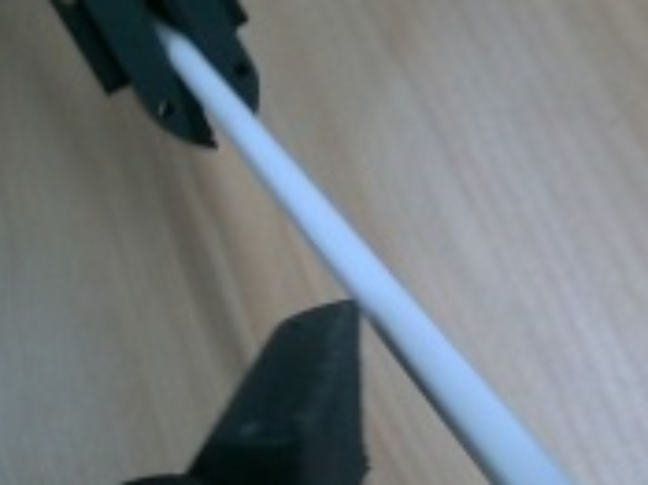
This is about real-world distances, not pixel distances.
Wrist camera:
range pixel (505, 338) to pixel (594, 386): 0.026 m
pixel (505, 338) depth value: 0.203 m
pixel (109, 301) z distance from camera: 0.222 m
pixel (427, 57) depth: 0.243 m
pixel (579, 101) z distance from camera: 0.230 m
pixel (594, 386) or pixel (190, 194) farther away: Pixel (190, 194)
pixel (368, 175) depth estimate: 0.229 m
